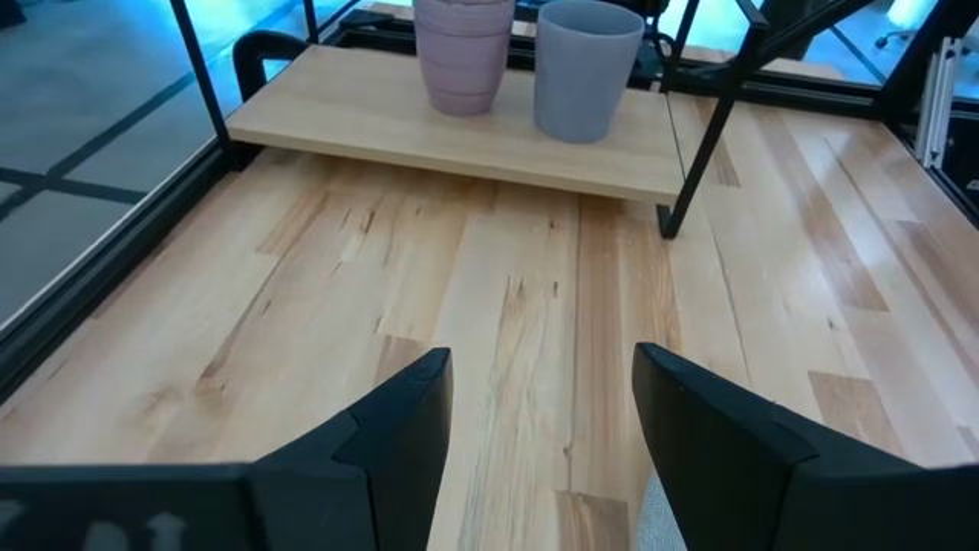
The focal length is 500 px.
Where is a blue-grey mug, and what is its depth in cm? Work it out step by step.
Pixel: (589, 37)
Opposite edges: (535, 67), (628, 75)
Size in pixels = sqrt((628 - 535)**2 + (75 - 67)**2) = 93 px
Physical size ~ 7.7 cm
Distance = focal length * physical size / size in pixels = 500 * 7.7 / 93 = 41.4 cm
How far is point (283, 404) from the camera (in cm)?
29.6
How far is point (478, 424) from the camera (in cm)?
29.8
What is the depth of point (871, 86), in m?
0.66
